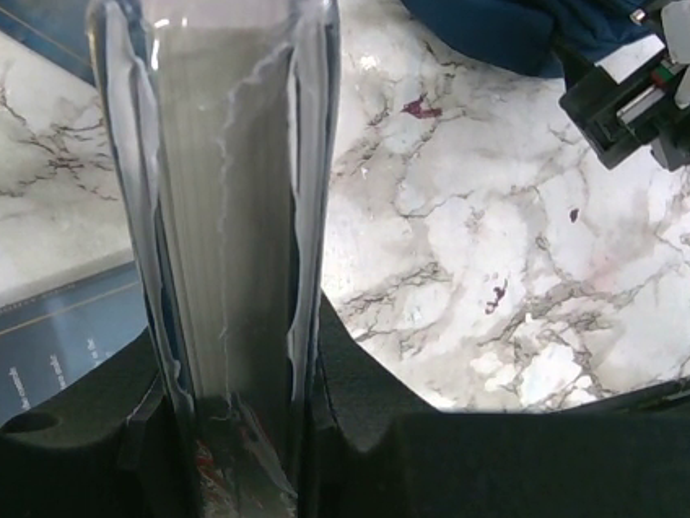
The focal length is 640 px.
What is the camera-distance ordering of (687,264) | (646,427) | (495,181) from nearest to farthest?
(646,427) → (495,181) → (687,264)

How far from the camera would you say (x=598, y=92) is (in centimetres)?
26.6

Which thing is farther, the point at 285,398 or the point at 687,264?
the point at 687,264

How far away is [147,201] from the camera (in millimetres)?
60

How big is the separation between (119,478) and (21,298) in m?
0.238

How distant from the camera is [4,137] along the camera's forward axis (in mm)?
257

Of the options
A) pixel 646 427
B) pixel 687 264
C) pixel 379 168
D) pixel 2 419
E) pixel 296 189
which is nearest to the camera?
pixel 646 427

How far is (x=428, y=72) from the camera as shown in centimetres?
36.5

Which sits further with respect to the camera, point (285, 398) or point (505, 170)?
point (505, 170)

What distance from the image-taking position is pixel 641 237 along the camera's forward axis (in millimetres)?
489

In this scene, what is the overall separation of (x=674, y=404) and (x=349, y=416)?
21.00 inches

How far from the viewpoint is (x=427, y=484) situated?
0.116 feet

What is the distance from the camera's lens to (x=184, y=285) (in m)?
0.067

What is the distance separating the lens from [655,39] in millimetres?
459

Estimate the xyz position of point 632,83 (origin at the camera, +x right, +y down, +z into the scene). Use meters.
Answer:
(0.114, -0.070, 0.260)

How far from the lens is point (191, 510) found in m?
0.110

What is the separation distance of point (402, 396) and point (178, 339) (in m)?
0.031

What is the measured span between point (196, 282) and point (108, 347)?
23.4 centimetres

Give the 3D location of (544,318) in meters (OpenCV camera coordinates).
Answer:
(0.134, 0.040, 0.449)

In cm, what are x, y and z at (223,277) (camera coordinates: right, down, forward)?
(-1.3, 0.2, 6.7)

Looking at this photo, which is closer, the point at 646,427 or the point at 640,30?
the point at 646,427

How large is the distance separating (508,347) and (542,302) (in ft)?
0.131
